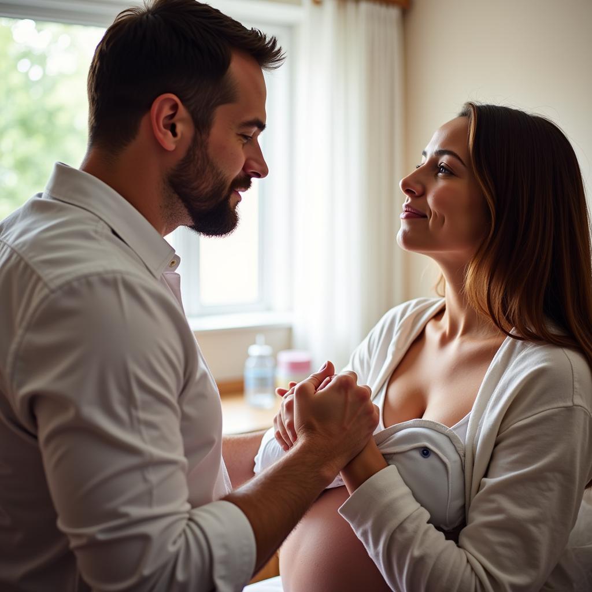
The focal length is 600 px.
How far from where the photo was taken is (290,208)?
10.6ft

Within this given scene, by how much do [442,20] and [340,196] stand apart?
3.08 ft

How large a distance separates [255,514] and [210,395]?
0.65 ft

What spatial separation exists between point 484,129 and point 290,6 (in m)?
1.78

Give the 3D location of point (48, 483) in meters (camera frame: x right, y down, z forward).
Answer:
(-0.35, 0.26, 0.84)

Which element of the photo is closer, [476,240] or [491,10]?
[476,240]

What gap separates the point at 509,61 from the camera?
2.46 metres

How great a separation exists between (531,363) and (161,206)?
80 centimetres

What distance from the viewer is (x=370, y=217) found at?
117 inches

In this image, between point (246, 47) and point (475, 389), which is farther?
point (475, 389)

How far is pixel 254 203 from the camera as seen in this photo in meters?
3.23

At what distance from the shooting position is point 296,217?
3107mm

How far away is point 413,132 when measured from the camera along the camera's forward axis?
3045 millimetres

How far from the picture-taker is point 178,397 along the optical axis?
0.93 metres

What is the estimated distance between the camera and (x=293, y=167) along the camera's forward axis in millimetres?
3203

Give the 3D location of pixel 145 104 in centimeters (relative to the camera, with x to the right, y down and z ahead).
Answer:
(-26, -33, 104)

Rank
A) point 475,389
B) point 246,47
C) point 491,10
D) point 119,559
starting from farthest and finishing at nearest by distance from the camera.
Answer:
point 491,10 → point 475,389 → point 246,47 → point 119,559

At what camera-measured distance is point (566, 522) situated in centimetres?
114

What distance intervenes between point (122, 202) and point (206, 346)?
2.05 metres

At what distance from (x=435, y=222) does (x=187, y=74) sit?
73 cm

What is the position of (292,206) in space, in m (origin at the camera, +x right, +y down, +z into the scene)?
(-0.02, -0.48, 3.24)

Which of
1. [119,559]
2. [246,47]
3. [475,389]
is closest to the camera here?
[119,559]
